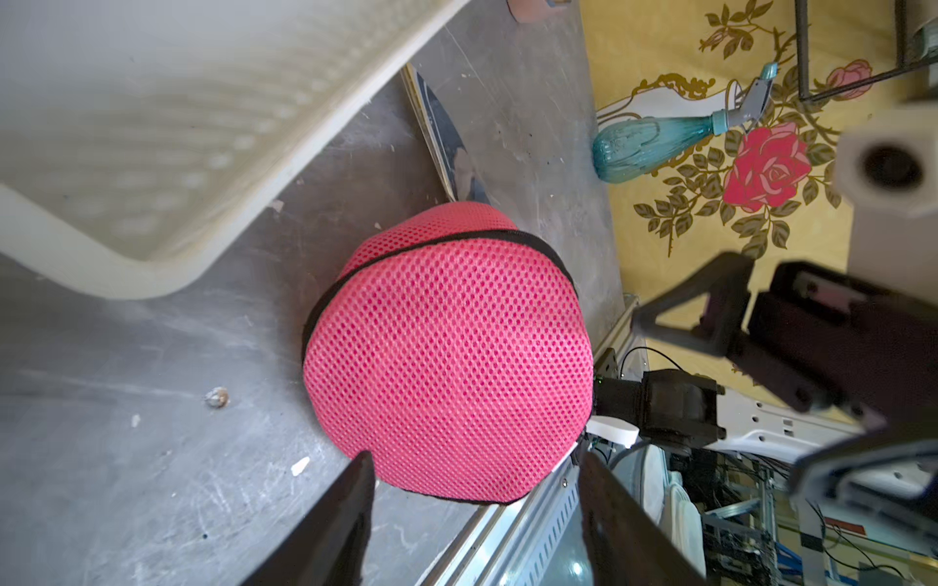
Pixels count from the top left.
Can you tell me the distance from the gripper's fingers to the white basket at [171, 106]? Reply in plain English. Straight-line range from the fingertips to the white basket: 20.2 centimeters.
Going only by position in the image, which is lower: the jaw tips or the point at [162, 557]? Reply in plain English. The point at [162, 557] is lower in the image.
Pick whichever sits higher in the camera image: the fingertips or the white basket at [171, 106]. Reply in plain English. The white basket at [171, 106] is higher in the camera image.
